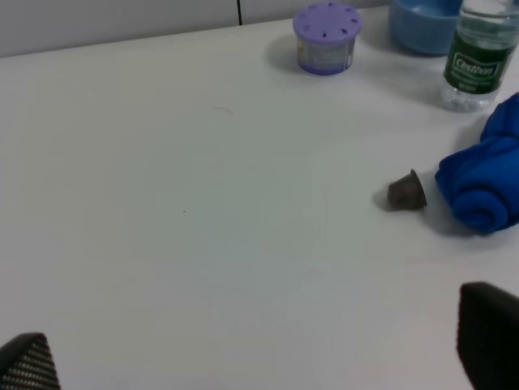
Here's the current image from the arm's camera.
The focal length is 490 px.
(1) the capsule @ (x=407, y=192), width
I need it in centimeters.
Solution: 3.3 cm
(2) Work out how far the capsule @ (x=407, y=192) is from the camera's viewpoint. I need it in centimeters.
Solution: 43.8 cm
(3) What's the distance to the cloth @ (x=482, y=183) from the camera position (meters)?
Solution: 0.404 m
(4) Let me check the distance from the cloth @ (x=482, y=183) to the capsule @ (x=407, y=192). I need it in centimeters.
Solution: 6.1 cm
